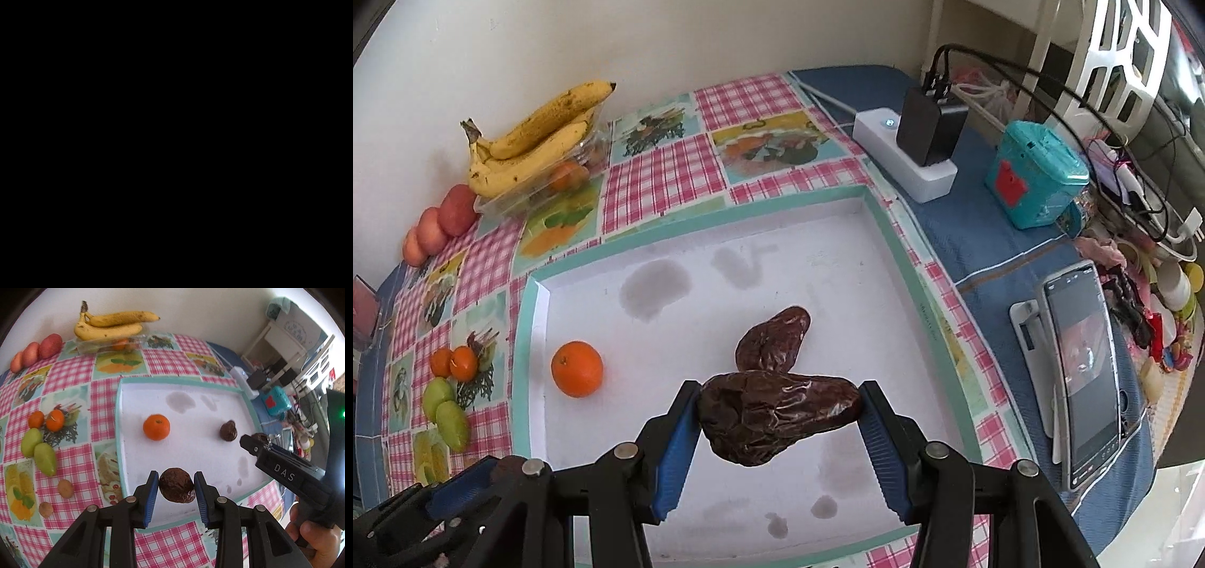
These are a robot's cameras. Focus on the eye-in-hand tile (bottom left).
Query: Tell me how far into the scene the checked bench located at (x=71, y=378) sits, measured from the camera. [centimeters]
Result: 18.9
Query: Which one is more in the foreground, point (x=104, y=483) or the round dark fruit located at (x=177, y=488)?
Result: round dark fruit located at (x=177, y=488)
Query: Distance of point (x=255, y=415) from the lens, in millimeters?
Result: 274
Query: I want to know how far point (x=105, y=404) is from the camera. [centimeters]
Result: 20.2
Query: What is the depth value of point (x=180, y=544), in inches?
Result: 6.2
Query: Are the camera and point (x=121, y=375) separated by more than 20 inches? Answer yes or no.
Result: No.
